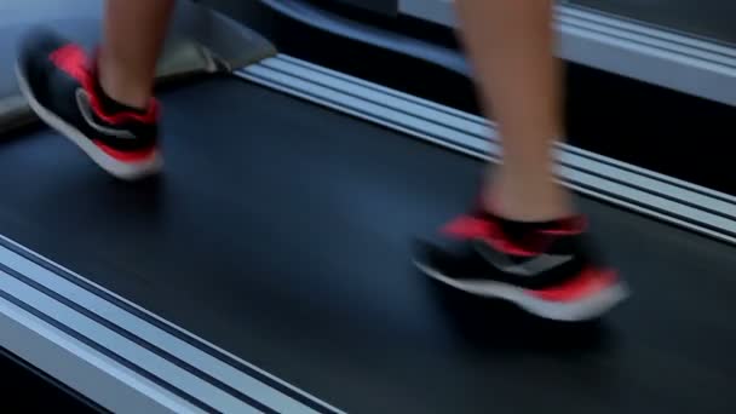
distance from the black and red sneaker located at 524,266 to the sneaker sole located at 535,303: 0.06 meters
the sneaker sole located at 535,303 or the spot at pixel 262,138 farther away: the spot at pixel 262,138
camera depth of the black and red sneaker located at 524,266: 2.04 meters
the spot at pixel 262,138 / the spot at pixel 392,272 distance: 0.49 meters
